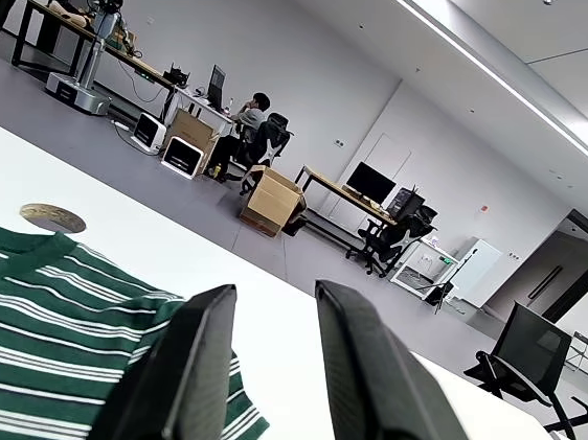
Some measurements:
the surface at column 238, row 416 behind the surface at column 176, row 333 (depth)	171 mm.
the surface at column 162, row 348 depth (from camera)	62 mm.
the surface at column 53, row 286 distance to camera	250 mm.
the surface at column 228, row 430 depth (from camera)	221 mm.
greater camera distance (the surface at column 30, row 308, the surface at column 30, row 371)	The surface at column 30, row 308.
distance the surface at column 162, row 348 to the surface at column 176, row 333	4 mm.
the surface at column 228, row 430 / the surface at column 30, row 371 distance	136 mm.
